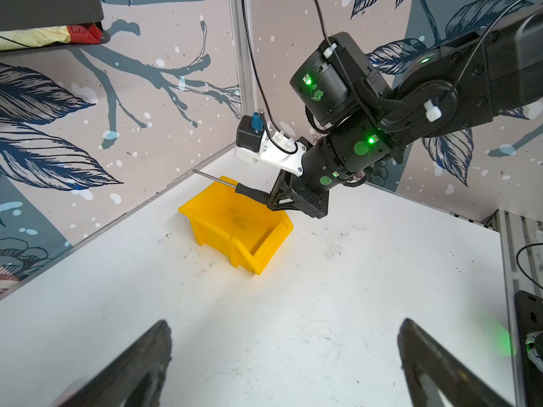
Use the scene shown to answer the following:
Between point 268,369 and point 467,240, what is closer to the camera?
point 268,369

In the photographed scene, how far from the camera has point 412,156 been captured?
21.91 inches

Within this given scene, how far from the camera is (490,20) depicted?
0.36 meters

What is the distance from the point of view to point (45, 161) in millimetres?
427

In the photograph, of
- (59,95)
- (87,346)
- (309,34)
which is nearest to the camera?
(87,346)

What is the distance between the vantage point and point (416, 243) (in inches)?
17.70

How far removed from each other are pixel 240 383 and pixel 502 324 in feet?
1.31

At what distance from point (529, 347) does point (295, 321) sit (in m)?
0.33

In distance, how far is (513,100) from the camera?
0.16 m

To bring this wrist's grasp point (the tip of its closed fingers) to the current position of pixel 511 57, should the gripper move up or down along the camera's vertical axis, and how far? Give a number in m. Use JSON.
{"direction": "up", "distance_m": 0.142}

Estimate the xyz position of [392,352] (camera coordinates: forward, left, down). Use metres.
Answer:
(0.320, -0.173, 0.198)

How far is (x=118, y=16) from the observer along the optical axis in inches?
17.07

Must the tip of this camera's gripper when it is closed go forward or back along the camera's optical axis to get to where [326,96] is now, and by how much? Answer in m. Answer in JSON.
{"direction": "forward", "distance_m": 0.132}

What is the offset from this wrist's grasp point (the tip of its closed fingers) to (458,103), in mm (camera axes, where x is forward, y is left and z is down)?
(75, -143, -122)

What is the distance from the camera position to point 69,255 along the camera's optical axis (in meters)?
0.48

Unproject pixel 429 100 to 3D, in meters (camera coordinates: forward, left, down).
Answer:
(0.173, -0.126, -0.076)

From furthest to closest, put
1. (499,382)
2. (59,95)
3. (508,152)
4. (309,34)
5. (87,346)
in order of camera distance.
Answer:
(309,34), (508,152), (59,95), (87,346), (499,382)

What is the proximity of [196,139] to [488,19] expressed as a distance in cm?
66.8

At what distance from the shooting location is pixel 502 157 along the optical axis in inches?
17.78

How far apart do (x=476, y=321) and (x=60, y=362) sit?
610 millimetres

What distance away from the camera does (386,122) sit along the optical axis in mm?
201

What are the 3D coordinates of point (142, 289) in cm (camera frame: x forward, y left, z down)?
(40.5, 21.9, 13.6)

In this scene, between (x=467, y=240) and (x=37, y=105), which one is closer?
(x=37, y=105)

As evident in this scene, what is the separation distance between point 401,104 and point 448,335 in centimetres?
33.6

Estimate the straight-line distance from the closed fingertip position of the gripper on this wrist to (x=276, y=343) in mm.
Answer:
280

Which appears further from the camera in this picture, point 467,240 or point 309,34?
point 309,34

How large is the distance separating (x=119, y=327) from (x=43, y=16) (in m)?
0.38
